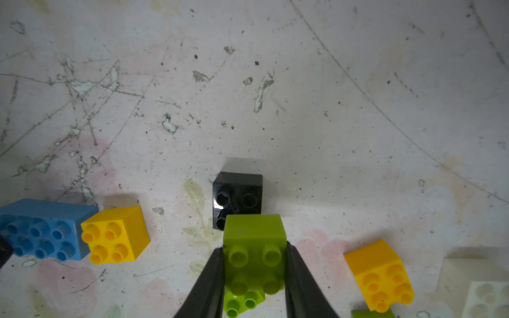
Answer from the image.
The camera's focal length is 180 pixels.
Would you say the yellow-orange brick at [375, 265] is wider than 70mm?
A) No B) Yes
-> A
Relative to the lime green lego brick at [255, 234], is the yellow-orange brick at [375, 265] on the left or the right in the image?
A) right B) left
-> A
